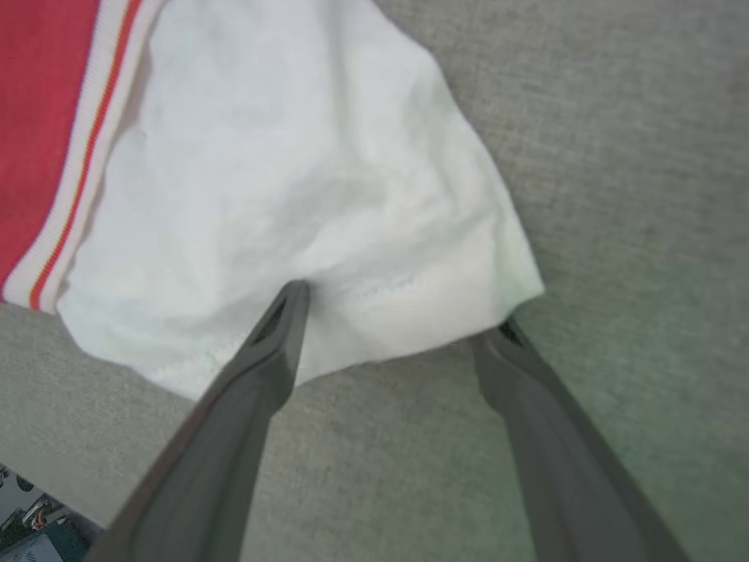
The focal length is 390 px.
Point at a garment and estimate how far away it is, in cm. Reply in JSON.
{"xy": [275, 160], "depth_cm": 9.0}
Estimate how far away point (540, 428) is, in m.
0.07
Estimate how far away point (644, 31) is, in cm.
8.5
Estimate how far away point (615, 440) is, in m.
0.09
